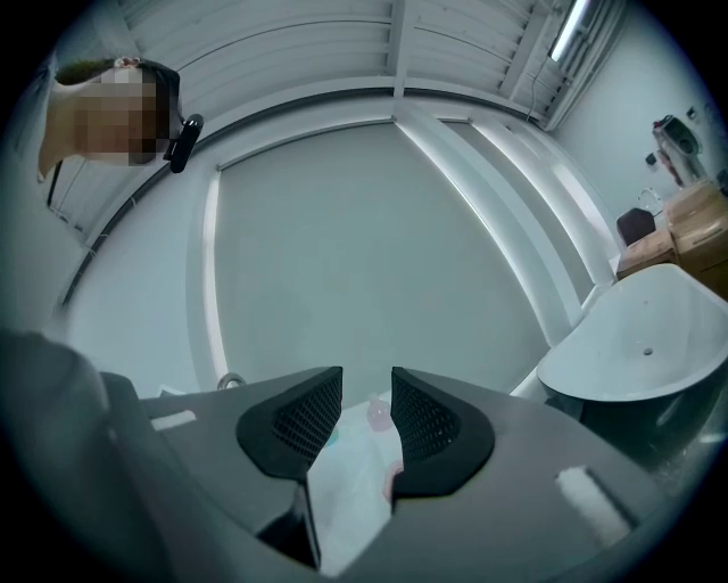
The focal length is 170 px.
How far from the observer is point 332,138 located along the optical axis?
3.555ft

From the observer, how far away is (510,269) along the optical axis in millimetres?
812

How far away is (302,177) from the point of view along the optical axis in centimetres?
92.9

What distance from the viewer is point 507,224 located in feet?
2.515

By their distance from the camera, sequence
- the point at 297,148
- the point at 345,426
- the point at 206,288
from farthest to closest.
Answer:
the point at 297,148 → the point at 206,288 → the point at 345,426

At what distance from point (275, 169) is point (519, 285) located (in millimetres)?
1686

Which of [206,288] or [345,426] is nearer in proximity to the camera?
[345,426]

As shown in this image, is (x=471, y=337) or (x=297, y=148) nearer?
(x=471, y=337)

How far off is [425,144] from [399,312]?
127.5 centimetres

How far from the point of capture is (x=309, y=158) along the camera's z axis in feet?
3.250

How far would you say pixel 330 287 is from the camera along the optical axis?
0.727 meters

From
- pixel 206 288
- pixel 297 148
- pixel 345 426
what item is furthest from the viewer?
pixel 297 148

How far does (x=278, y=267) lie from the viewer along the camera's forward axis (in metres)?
0.744

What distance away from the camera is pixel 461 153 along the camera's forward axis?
0.850 m

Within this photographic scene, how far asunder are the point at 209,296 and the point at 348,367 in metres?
0.736

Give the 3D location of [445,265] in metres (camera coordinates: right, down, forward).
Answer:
(0.390, -0.102, 0.788)

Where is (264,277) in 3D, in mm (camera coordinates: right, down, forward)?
(-464, -45, 726)

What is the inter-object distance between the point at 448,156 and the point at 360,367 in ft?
4.472

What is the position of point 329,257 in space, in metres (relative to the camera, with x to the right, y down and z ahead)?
(-0.163, -0.133, 0.768)

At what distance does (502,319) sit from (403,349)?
542 mm

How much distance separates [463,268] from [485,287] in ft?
0.497

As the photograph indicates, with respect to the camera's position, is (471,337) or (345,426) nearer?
(345,426)

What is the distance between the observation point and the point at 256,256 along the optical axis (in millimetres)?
756
